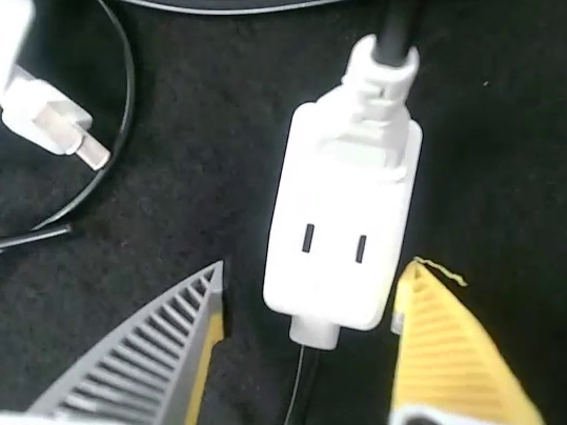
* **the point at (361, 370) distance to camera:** 5.3 inches
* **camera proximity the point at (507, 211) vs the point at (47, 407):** the point at (47, 407)
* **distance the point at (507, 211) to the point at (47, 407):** 4.6 inches
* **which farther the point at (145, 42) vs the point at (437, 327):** the point at (145, 42)
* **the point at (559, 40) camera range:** 5.2 inches
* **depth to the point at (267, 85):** 5.4 inches
